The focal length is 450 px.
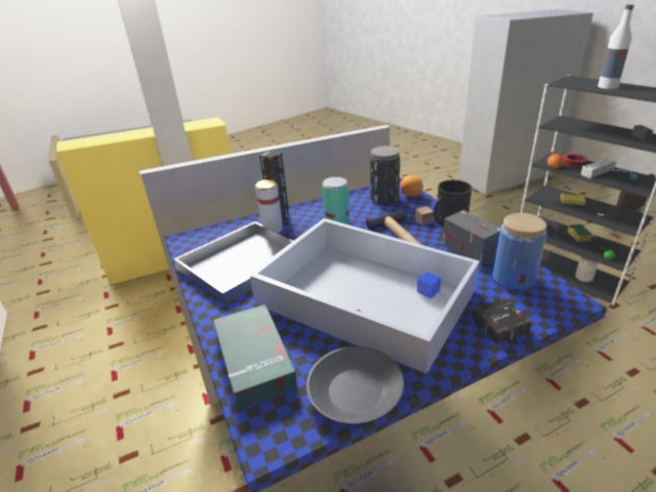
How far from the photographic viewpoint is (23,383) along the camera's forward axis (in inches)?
72.75

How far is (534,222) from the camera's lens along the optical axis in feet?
2.851

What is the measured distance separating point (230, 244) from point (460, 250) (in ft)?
1.853

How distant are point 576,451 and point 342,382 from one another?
1.128 meters

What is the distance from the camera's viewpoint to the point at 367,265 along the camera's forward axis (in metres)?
1.023

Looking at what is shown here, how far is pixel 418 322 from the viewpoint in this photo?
0.852 metres

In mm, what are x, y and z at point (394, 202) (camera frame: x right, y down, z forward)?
(190, -125, 1277)

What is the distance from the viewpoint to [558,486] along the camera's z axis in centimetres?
132.1

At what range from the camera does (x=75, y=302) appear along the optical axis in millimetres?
2270

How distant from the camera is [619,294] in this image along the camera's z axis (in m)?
2.038

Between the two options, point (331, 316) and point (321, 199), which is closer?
point (331, 316)

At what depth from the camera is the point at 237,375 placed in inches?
28.48

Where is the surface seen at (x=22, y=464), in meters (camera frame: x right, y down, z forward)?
(-0.993, 0.713, 1.546)

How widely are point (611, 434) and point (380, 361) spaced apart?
119.9 cm

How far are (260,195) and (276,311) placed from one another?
33.1 cm

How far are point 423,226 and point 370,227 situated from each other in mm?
144

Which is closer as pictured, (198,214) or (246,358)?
(246,358)

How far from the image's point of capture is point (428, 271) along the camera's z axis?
960 mm

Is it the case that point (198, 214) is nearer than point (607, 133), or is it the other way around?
point (198, 214)

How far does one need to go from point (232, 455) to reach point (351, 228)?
0.948 metres

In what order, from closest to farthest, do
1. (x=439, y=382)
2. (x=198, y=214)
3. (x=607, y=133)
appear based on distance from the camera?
(x=439, y=382) → (x=198, y=214) → (x=607, y=133)

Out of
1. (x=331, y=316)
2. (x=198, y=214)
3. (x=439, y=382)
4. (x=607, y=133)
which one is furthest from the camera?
(x=607, y=133)

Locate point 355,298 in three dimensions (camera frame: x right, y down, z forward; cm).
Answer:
(5.7, 10.9, 92.5)
